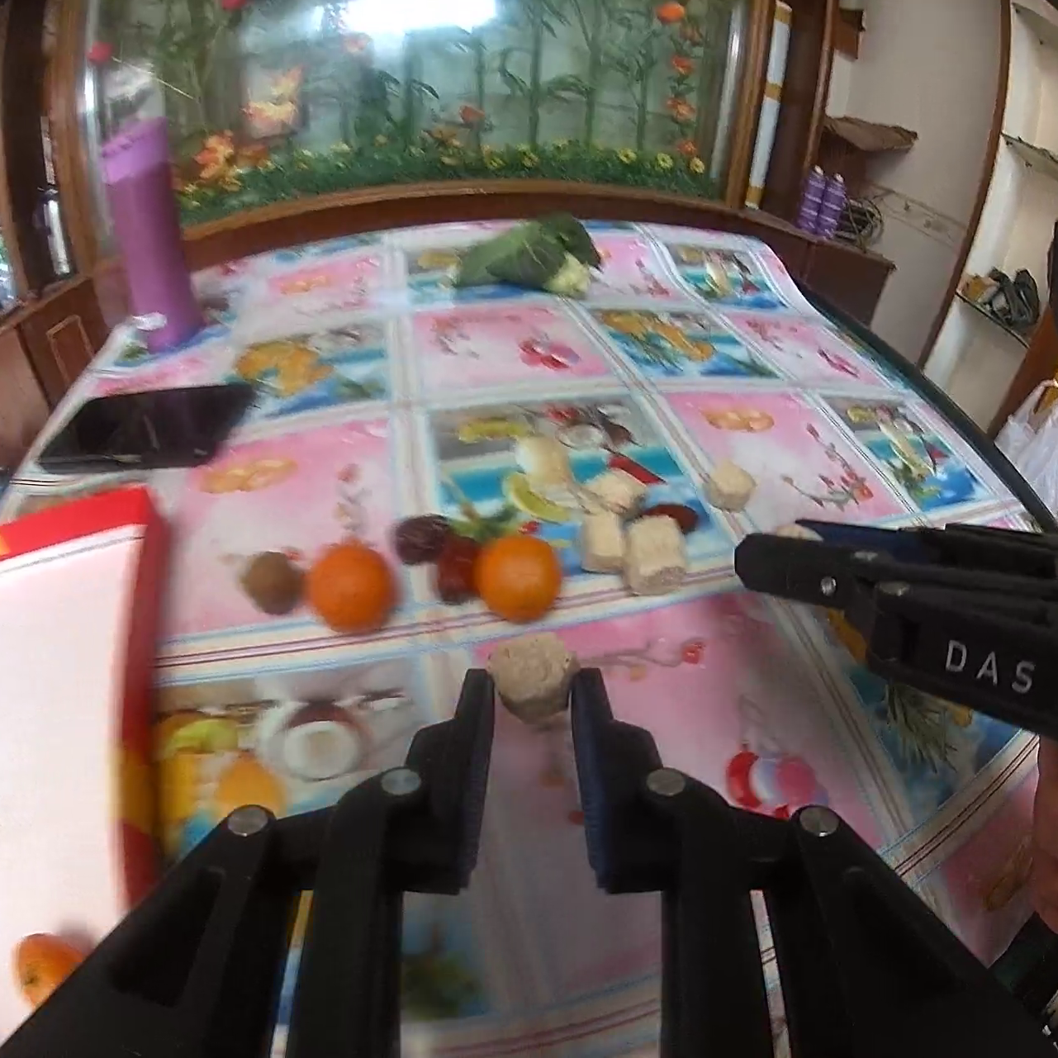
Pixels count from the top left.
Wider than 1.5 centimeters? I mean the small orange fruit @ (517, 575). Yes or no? Yes.
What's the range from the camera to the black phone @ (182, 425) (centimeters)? 24.4 centimeters.
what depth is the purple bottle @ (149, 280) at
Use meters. 0.290 meters.
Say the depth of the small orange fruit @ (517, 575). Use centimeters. 17.3 centimeters.
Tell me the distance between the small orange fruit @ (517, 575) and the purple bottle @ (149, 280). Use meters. 0.412 meters.
